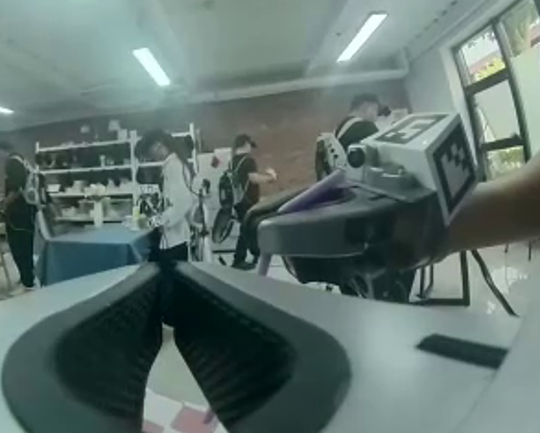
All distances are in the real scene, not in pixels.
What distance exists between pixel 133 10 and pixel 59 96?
8.484 ft

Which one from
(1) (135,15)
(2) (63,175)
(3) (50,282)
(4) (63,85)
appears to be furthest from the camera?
(2) (63,175)

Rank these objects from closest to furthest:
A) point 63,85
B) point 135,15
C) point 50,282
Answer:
1. point 50,282
2. point 135,15
3. point 63,85

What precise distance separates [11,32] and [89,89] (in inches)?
75.12

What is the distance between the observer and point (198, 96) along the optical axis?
13.524ft

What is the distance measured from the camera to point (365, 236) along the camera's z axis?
21.3cm

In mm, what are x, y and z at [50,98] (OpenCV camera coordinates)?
(-3648, -1892, 3407)

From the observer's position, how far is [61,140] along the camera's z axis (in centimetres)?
354.7

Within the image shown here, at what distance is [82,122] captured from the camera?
11.888 ft

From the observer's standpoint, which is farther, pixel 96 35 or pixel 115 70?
pixel 115 70

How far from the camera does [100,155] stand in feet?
12.489

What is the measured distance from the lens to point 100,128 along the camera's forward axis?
374.0 centimetres

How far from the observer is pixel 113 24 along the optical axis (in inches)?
82.70

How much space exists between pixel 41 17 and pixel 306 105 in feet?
13.580

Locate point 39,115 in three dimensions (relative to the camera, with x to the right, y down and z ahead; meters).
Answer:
(-3.782, -1.554, 3.339)

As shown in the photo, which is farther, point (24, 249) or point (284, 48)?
point (284, 48)

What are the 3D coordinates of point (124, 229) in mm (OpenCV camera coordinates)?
(-1031, 138, 1875)

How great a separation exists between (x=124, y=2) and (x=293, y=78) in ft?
10.603

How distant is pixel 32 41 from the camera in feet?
6.168

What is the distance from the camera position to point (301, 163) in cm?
473.8

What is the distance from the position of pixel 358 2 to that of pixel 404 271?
363.7 centimetres

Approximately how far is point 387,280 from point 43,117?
5175 mm

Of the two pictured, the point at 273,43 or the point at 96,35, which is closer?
the point at 96,35
